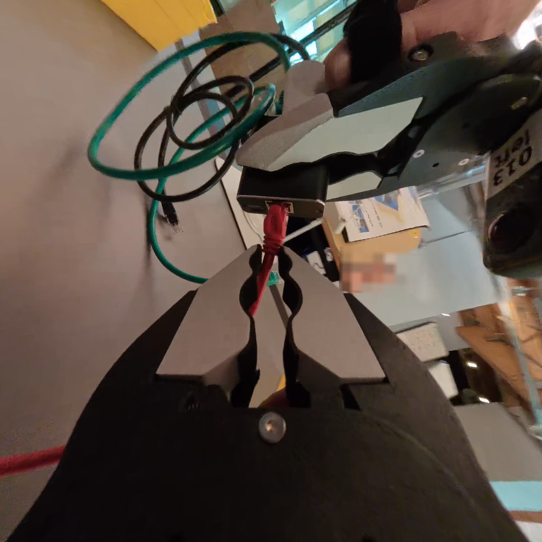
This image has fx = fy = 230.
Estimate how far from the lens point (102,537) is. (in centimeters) That's 3.6 centimeters.
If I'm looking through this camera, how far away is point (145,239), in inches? Roughly 8.6 inches from the viewpoint.
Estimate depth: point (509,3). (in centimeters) That's 9.4 centimeters.
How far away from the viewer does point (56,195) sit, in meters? About 0.161 meters.
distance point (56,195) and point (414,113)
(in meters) Roughly 0.228 meters in a straight line.
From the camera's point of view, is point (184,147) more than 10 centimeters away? Yes.
